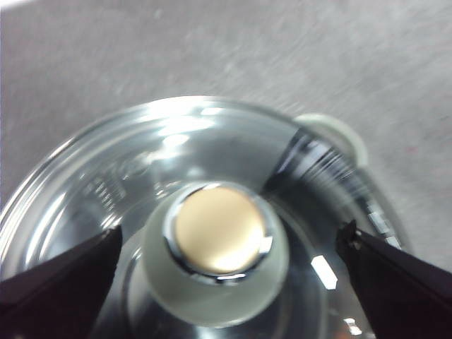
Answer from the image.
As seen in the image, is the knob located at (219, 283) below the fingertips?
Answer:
yep
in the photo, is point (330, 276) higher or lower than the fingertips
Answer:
lower
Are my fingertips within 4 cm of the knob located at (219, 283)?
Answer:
yep
